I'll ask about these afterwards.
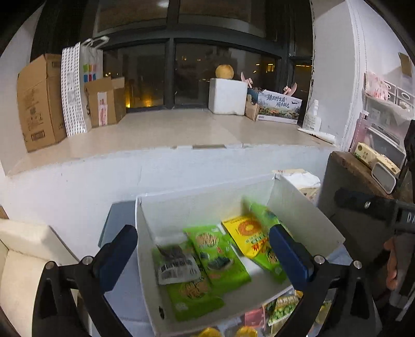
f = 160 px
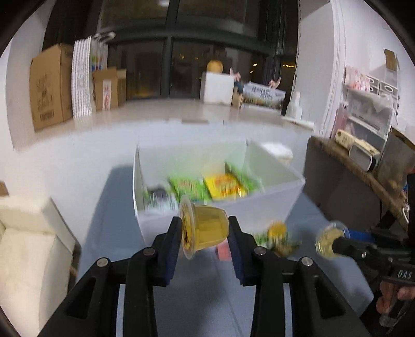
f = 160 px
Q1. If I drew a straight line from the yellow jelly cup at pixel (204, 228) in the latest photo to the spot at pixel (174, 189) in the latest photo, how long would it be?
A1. approx. 0.262 metres

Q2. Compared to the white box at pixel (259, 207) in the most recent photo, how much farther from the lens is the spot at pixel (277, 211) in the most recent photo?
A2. approx. 0.036 metres

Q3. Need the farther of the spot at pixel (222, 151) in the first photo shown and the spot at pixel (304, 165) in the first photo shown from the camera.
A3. the spot at pixel (304, 165) in the first photo shown

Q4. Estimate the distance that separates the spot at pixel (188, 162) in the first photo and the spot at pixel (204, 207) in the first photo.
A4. approx. 0.153 metres

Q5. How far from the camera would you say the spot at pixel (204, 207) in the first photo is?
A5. approx. 0.295 metres

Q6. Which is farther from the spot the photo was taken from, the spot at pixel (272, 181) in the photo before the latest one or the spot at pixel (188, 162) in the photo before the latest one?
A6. the spot at pixel (188, 162) in the photo before the latest one

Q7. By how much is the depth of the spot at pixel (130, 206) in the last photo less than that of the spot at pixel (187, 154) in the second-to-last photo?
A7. 0.068 metres

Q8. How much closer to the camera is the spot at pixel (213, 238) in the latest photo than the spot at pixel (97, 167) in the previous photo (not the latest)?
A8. 0.244 metres

